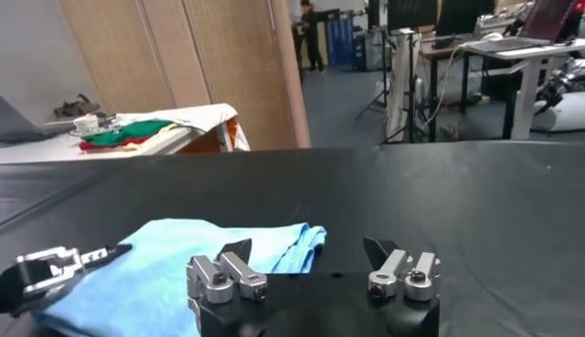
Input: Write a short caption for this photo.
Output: Robot grippers work around a folded light-blue cloth on a black surface.
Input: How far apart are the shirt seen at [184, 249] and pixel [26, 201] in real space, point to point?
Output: About 0.604 m
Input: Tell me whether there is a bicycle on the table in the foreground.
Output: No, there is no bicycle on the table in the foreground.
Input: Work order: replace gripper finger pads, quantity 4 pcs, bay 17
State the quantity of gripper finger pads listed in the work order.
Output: The work order lists 4 pcs of gripper finger pads.
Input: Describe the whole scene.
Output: A light-blue piece of fabric lies on a black work surface, with metallic and black gripper parts in front of it and to its left. Behind it are a side table with green and red cloth, tan panels, and a room with desks, a laptop and other equipment. A person in dark clothing stands in the far background.
